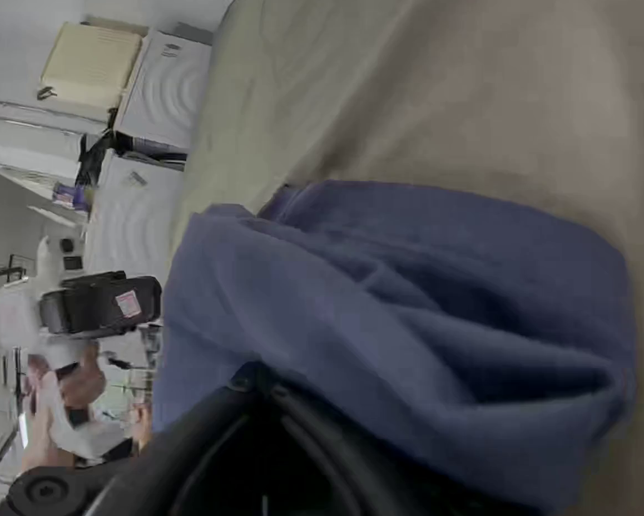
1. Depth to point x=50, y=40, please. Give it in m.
1.086 meters from the camera.
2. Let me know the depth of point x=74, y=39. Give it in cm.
Its depth is about 95.0 centimeters.
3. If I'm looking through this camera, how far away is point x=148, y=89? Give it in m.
Estimated at 1.068 meters.
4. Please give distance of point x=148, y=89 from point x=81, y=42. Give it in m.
Approximately 0.544 meters.
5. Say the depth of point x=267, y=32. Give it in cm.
Depth: 31.6 centimeters.
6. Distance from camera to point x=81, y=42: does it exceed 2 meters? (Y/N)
N
